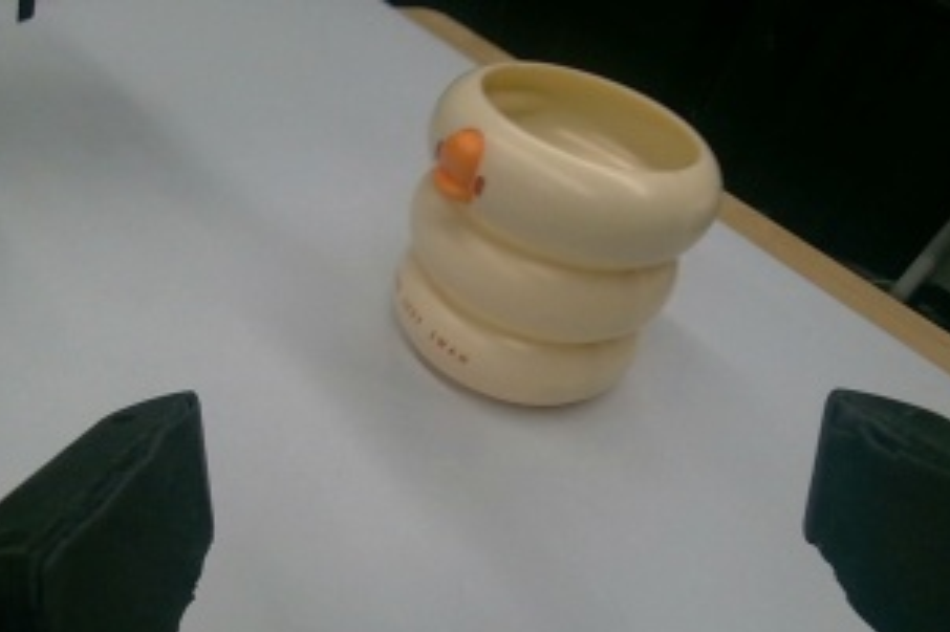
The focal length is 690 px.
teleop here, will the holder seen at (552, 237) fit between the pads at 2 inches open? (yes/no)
no
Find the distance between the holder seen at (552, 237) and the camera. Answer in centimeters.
That's 21.1 centimeters.
